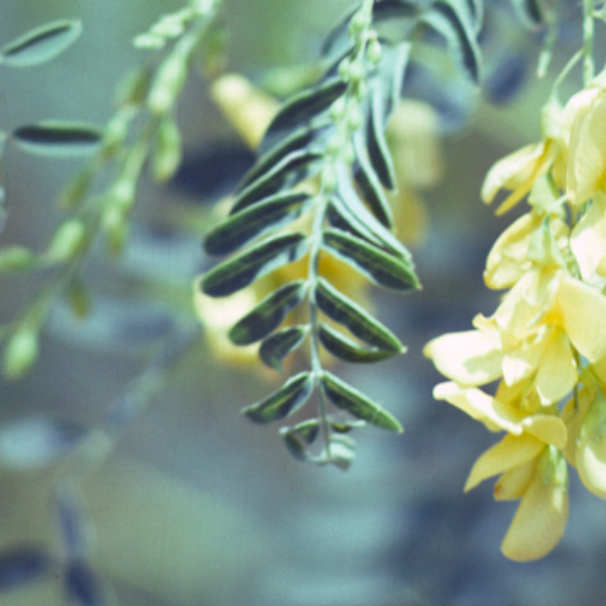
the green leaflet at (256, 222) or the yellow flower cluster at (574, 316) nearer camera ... the yellow flower cluster
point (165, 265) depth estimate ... 9 in
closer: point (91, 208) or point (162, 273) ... point (91, 208)
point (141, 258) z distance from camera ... 9 in
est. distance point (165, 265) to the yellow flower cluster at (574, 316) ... 4 in
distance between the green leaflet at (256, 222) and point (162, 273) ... 3 in
